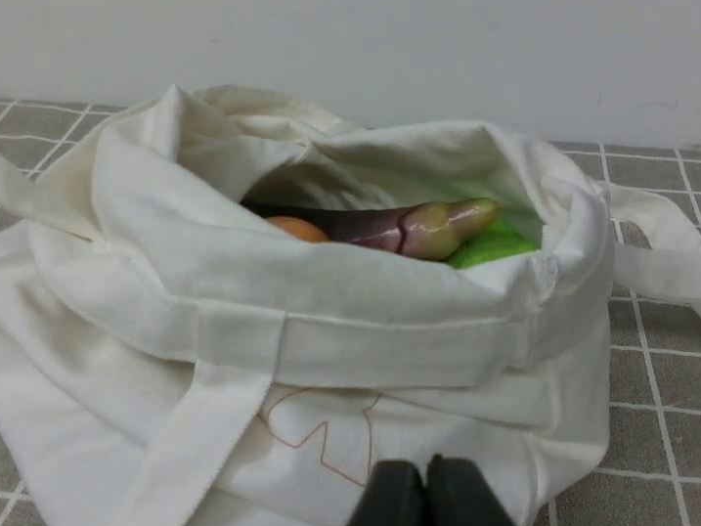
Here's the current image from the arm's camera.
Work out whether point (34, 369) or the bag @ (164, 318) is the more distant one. Of point (34, 369) and the bag @ (164, 318), the one with the larger depth is point (34, 369).
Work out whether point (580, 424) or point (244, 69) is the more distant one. Of point (580, 424) and point (244, 69), the one with the larger depth is point (244, 69).
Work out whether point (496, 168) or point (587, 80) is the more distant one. Of point (496, 168) and point (587, 80), the one with the larger depth is point (587, 80).
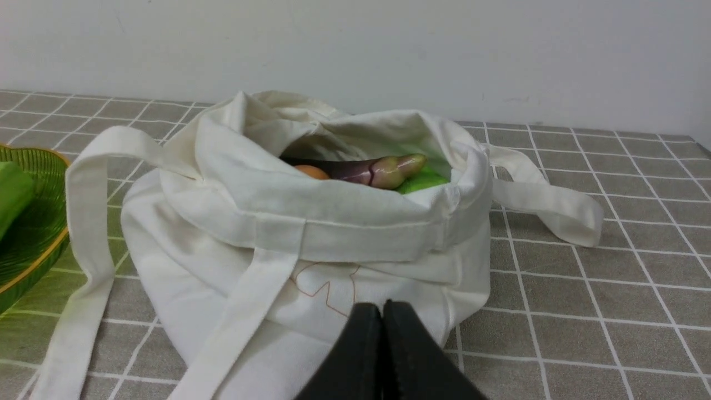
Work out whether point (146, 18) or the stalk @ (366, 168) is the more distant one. Of point (146, 18) and the stalk @ (366, 168), the one with the larger depth is point (146, 18).
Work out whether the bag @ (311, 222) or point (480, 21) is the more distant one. Of the bag @ (311, 222) and point (480, 21), the one with the larger depth is point (480, 21).
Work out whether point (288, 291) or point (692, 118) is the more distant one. Of point (288, 291) and point (692, 118), the one with the larger depth is point (692, 118).
